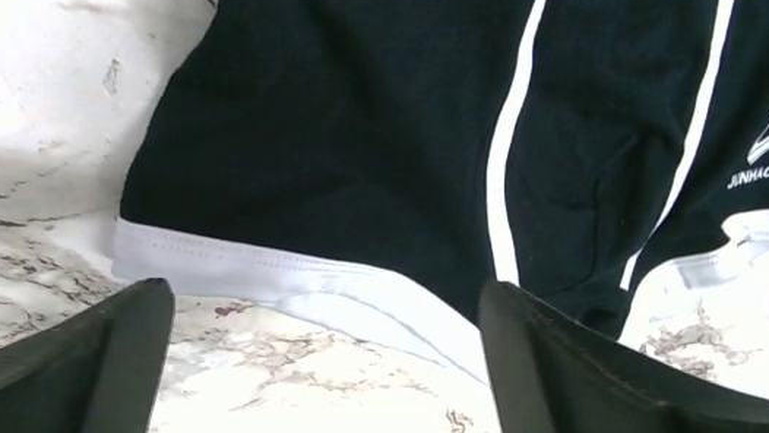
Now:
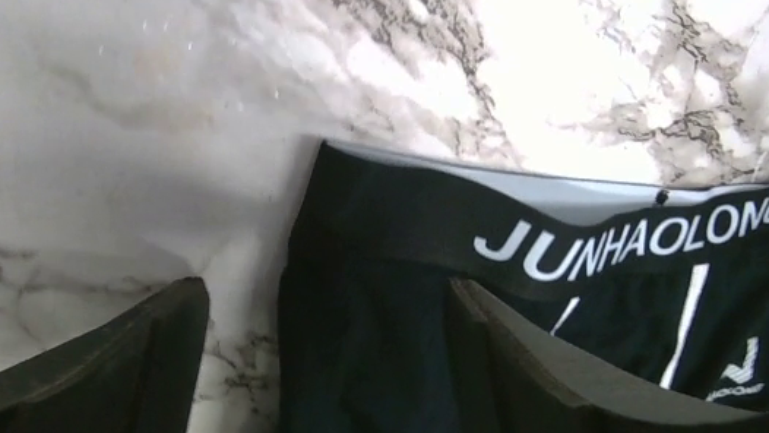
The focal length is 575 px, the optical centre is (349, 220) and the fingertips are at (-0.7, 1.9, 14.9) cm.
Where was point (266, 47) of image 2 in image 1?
out of view
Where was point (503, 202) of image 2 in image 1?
out of view
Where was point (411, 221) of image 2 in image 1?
out of view
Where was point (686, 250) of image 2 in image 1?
out of view
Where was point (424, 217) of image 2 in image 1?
out of view
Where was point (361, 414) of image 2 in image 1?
[332, 20]
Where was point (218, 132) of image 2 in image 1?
out of view
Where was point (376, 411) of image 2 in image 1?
[349, 17]
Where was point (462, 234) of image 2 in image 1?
out of view
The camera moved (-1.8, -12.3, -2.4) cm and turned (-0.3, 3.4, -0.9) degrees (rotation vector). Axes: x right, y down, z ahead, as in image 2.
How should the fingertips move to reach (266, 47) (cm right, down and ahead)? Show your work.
In image 1: out of view, so can't triangulate
Depth by eye ≈ 13.5 cm
Right of the camera = (x − centre x) × depth / focal length = (266 − 349) × 13.5 / 575 = -1.9 cm
Down from the camera = (y − centre y) × depth / focal length = (47 − 220) × 13.5 / 575 = -4.1 cm
From the fingertips = (right, down, depth) − fingertips = (-1.9, -4.1, 13.5) − (-0.7, 1.9, 14.9) = (-1.2, -6.0, -1.4) cm
If I closed now, would that point be between the fingertips? no
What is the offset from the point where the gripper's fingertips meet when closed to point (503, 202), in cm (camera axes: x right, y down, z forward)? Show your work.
In image 1: out of view, so can't triangulate
Depth by eye ≈ 17.4 cm
Right of the camera = (x − centre x) × depth / focal length = (503 − 349) × 17.4 / 575 = 4.7 cm
Down from the camera = (y − centre y) × depth / focal length = (202 − 220) × 17.4 / 575 = -0.5 cm
From the fingertips = (right, down, depth) − fingertips = (4.7, -0.5, 17.4) − (-0.7, 1.9, 14.9) = (5.4, -2.4, 2.5) cm
If I closed now, would that point be between the fingertips? no
